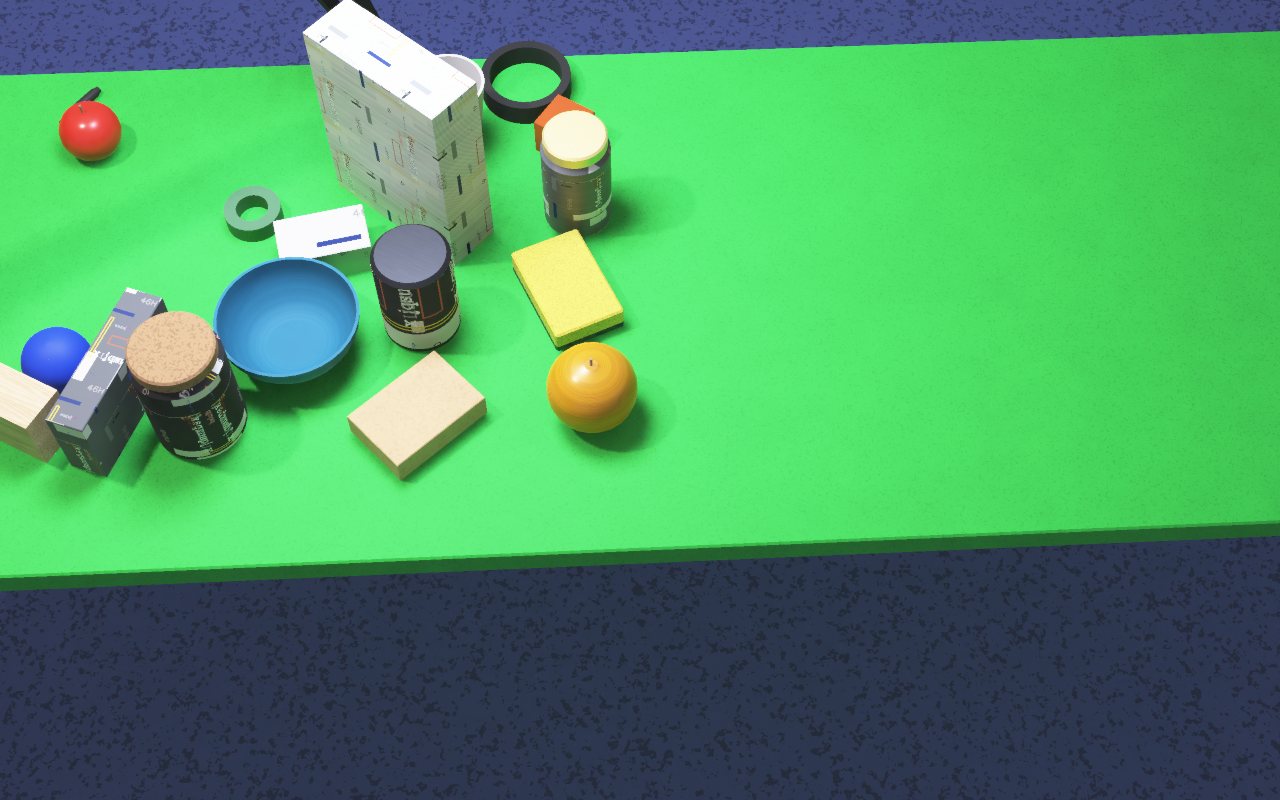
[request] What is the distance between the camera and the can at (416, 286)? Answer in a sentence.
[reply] The z-distance from the camera to the can at (416, 286) is 1.50 m.
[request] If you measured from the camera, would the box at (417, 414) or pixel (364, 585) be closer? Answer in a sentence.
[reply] Comparing the box at (417, 414) with pixel (364, 585), the nearer to the camera is the box at (417, 414).
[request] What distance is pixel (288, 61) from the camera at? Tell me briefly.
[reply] The z-distance from the camera to pixel (288, 61) is 2.70 m.
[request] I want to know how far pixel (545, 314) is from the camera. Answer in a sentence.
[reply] From the viewpoint of this photo, pixel (545, 314) is 1.59 m away.
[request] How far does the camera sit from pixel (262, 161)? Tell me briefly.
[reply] Pixel (262, 161) lies at roughly 1.72 m from the camera.
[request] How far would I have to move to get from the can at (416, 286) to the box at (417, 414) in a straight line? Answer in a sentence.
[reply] Between the can at (416, 286) and the box at (417, 414), the distance is 0.12 m.
